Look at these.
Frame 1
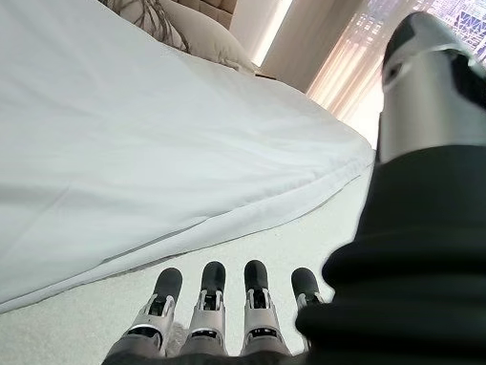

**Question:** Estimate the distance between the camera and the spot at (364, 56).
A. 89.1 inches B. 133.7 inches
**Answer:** A

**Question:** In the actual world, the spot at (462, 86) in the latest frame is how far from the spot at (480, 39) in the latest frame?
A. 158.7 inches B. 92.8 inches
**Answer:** B

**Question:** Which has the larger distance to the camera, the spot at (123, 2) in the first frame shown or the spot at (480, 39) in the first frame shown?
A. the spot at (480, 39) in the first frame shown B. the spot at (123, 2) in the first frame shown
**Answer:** A

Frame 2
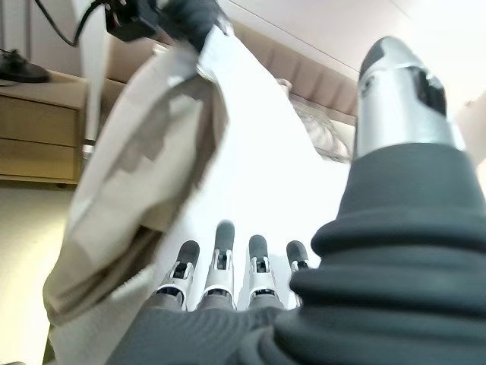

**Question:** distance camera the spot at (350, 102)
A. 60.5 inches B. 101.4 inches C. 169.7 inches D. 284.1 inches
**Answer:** A

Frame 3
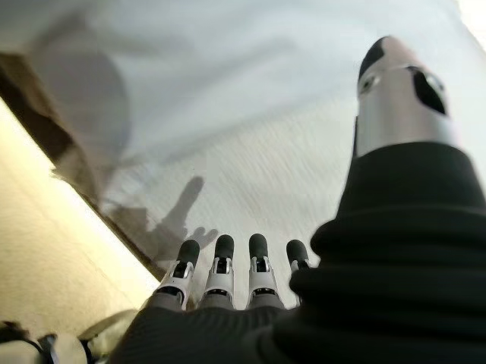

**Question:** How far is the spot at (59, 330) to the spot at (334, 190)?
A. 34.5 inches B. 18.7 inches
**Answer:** B

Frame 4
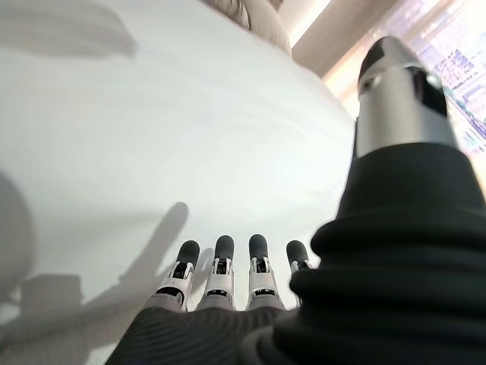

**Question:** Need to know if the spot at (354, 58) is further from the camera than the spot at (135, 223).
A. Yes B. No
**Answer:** A

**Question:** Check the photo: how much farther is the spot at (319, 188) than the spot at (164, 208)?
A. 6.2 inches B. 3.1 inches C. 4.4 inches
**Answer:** A

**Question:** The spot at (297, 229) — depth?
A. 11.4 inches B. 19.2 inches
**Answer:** A

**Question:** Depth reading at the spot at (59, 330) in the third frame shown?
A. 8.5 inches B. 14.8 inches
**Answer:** B

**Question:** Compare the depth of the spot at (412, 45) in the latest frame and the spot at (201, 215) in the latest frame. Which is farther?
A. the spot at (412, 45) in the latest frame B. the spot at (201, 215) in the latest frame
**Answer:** A

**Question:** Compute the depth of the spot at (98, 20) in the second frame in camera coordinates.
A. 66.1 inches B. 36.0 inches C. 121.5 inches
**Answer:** B

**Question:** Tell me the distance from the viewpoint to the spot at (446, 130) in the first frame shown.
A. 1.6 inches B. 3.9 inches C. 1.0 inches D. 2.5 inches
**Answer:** D

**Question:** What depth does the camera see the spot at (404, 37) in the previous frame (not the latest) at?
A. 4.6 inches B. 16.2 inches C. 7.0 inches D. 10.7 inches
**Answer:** D

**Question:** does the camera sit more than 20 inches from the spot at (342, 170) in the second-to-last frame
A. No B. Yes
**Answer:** A

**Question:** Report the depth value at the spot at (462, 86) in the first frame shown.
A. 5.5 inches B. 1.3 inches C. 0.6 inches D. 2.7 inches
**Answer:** D

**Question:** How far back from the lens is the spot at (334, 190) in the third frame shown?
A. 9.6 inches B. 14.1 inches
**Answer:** A

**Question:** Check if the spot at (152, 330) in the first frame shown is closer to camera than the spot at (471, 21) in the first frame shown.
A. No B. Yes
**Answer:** B

